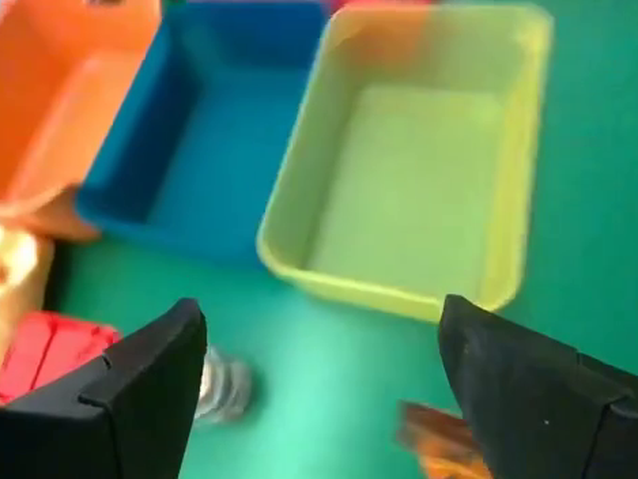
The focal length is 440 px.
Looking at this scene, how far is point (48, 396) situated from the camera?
57 mm

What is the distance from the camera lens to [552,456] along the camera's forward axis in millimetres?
70

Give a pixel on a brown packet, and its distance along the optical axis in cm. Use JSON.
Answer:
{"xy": [433, 437], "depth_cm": 14.8}

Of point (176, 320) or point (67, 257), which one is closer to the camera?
point (176, 320)

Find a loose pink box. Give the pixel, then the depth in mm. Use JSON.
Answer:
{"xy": [45, 355], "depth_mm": 219}

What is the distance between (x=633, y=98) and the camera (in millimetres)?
322

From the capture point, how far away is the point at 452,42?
0.309 m

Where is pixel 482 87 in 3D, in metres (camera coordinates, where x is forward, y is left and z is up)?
(0.335, -0.119, 0.111)

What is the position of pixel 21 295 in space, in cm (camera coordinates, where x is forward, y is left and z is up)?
(29.5, 21.3, -4.0)

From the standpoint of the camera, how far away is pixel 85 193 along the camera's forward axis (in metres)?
0.280

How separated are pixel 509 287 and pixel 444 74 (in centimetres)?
18.8

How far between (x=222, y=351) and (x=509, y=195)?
0.205m

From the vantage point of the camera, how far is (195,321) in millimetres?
90

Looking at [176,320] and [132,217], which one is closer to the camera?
[176,320]

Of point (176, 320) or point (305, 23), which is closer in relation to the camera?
point (176, 320)

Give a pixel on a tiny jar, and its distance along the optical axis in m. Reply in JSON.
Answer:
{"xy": [218, 384], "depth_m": 0.248}

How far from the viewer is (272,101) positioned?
36.7 centimetres

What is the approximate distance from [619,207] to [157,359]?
31.2cm

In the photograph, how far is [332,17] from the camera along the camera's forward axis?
29.7cm

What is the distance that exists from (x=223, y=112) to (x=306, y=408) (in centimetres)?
24.7
